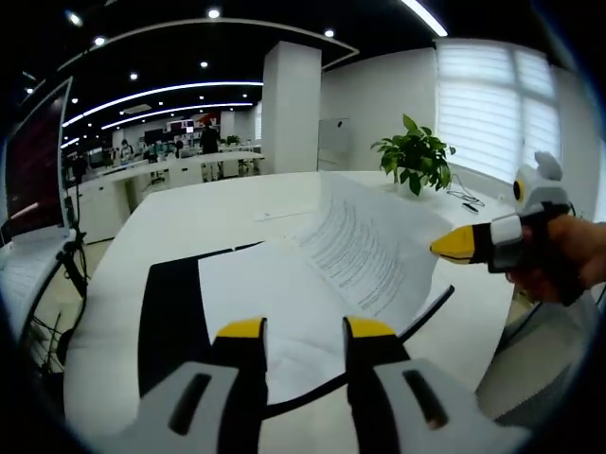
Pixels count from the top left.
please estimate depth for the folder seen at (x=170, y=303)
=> 0.23 meters
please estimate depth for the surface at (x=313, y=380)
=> 0.16 meters
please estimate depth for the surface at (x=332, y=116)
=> 3.37 meters
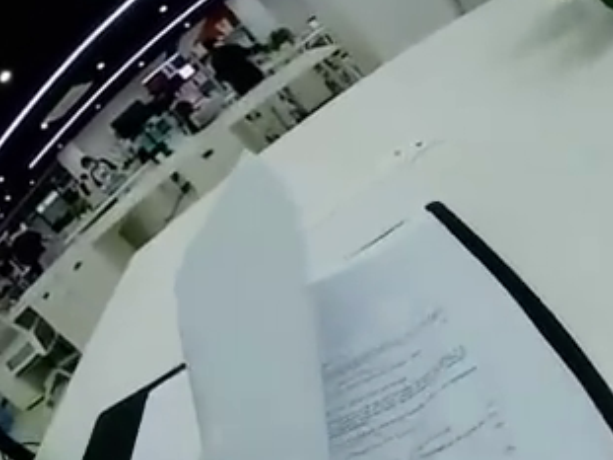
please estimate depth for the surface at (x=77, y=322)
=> 2.49 meters
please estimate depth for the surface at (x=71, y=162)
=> 5.31 meters
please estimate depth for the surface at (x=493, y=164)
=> 0.39 meters
